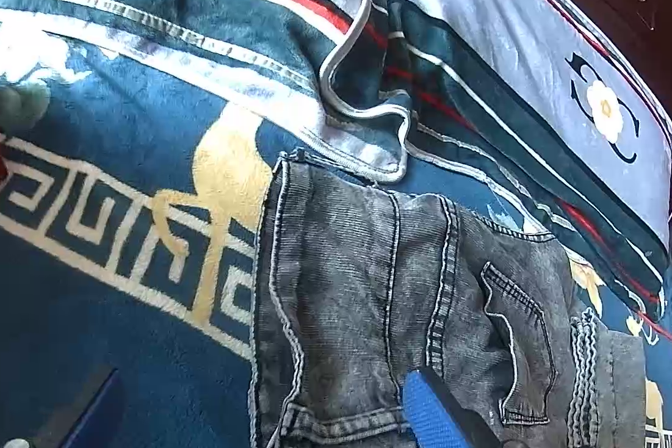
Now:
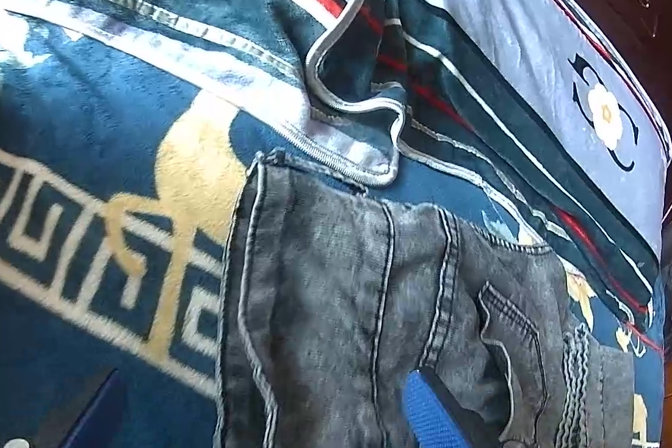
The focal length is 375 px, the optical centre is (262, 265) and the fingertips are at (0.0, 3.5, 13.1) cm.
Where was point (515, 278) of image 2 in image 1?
[518, 262]
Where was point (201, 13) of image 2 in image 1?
[225, 34]
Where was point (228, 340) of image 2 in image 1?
[260, 310]
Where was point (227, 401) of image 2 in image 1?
[260, 361]
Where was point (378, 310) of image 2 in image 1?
[389, 281]
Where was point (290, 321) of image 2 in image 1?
[313, 290]
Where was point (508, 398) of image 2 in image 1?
[511, 365]
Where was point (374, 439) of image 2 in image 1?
[388, 391]
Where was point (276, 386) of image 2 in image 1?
[302, 342]
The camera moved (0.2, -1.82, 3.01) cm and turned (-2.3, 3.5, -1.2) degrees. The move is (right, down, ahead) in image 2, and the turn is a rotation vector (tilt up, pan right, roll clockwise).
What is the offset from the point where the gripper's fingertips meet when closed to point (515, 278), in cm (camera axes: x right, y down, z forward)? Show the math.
Same point in image 1: (518, 262)
Lens distortion: too large to triangulate
Depth by eye ≈ 23.6 cm
Right of the camera ≈ 19.1 cm
Down from the camera ≈ 1.0 cm
Offset = (right, down, depth) - fingertips = (19.1, 1.0, 23.6) - (0.0, 3.5, 13.1) = (19.1, -2.5, 10.5) cm
Between the fingers? no
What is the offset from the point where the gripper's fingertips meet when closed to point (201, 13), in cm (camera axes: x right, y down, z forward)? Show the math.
Same point in image 1: (225, 34)
Lens distortion: too large to triangulate
Depth by eye ≈ 22.1 cm
Right of the camera ≈ -4.3 cm
Down from the camera ≈ -17.9 cm
Offset = (right, down, depth) - fingertips = (-4.3, -17.9, 22.1) - (0.0, 3.5, 13.1) = (-4.3, -21.4, 9.0) cm
Between the fingers? no
